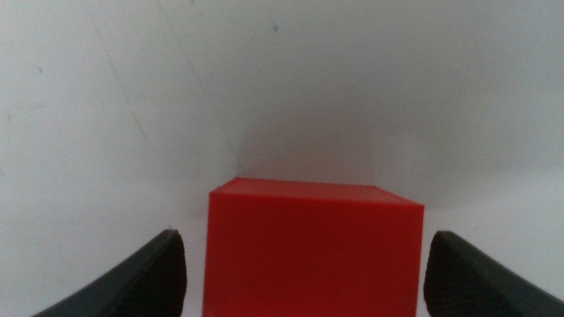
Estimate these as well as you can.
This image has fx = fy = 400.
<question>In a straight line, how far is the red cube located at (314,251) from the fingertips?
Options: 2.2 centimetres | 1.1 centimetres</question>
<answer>2.2 centimetres</answer>
